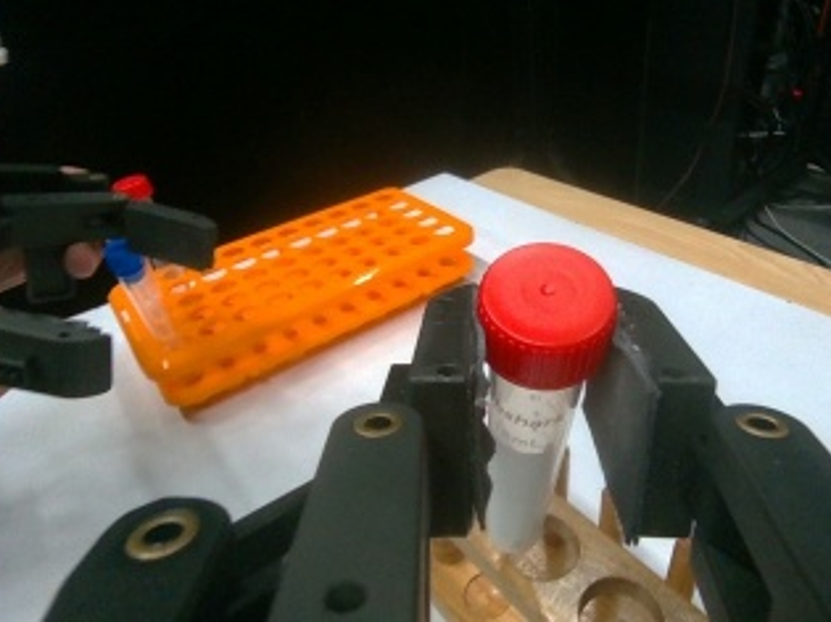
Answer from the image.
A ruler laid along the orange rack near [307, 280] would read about 23.5 centimetres.
